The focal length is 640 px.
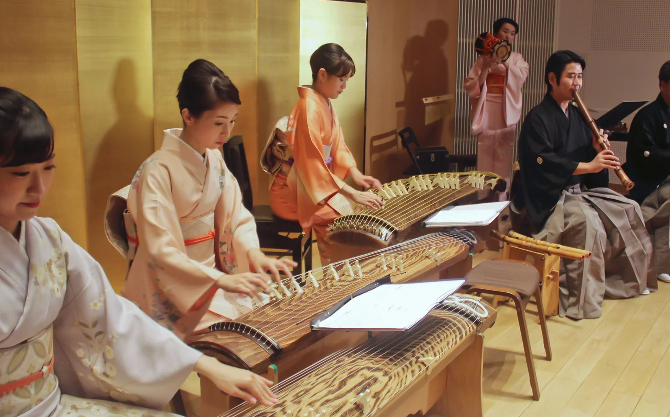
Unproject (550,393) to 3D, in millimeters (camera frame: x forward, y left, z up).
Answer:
(3074, -1034, -887)

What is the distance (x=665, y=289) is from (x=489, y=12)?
3300 mm

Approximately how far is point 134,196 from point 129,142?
1635 mm

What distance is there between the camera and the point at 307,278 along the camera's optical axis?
2414 mm

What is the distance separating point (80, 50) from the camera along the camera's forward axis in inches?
131

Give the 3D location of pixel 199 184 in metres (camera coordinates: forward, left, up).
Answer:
(2.37, 0.50, 0.09)

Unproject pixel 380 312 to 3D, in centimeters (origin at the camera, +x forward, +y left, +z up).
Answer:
(177, -12, -29)

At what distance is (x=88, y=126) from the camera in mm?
3459

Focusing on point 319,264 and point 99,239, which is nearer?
point 99,239

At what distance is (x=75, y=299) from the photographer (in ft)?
5.00

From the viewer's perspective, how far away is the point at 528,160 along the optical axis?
4275 millimetres

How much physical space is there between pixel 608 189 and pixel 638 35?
11.4 ft

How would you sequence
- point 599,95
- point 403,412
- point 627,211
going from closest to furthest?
1. point 403,412
2. point 627,211
3. point 599,95

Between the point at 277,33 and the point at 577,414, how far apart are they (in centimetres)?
305

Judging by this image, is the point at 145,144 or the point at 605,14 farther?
the point at 605,14

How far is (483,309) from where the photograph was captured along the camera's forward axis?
7.47 ft

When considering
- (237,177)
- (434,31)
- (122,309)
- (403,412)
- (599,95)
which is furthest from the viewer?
(599,95)

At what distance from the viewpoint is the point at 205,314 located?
2.35 metres

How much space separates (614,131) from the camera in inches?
231

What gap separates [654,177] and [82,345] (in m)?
4.48

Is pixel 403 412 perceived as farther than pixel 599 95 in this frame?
No

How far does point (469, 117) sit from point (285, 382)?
536 centimetres

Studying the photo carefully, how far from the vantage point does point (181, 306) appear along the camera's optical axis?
7.50 ft
